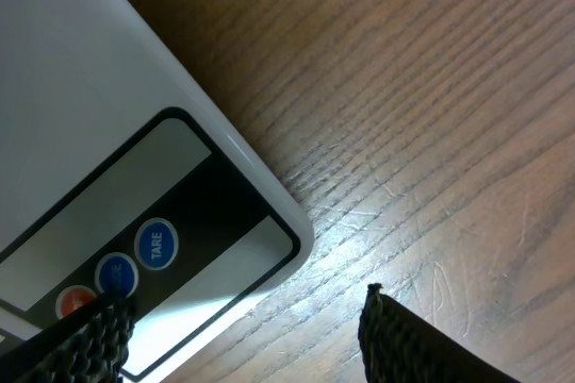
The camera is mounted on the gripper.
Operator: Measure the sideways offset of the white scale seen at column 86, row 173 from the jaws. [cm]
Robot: left: 3.5
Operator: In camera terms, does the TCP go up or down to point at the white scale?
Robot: up
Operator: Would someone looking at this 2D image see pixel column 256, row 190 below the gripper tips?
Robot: no
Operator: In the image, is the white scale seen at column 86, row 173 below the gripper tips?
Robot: no
